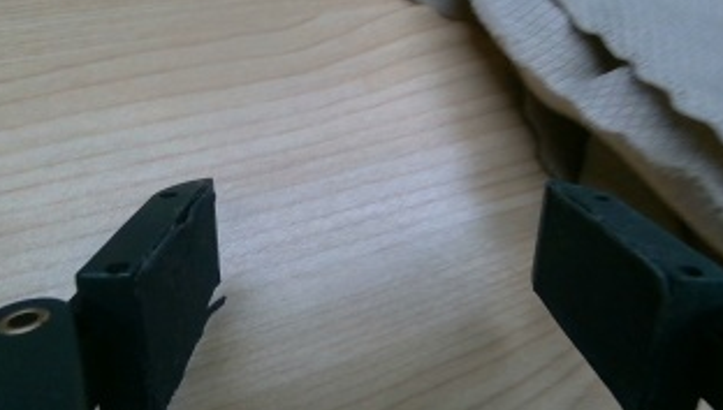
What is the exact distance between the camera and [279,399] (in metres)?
0.100

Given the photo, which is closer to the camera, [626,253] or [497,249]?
[626,253]

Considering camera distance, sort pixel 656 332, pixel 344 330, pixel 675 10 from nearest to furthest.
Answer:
pixel 656 332
pixel 344 330
pixel 675 10

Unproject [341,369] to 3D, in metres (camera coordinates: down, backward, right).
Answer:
(0.034, -0.105, -0.004)

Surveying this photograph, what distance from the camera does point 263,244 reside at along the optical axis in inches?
4.53

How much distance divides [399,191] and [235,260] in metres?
0.044

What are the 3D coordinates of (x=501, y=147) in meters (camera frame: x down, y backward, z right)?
(-0.016, -0.138, 0.038)

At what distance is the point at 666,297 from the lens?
68mm

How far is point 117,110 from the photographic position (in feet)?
0.417

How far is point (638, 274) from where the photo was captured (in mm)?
72

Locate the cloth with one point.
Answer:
[673, 35]

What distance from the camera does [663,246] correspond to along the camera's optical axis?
74mm

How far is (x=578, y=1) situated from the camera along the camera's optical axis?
0.511 feet

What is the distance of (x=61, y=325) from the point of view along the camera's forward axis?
0.060m

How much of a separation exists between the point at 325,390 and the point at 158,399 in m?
0.040

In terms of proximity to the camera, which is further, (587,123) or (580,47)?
(580,47)

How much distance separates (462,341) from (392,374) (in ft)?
0.056
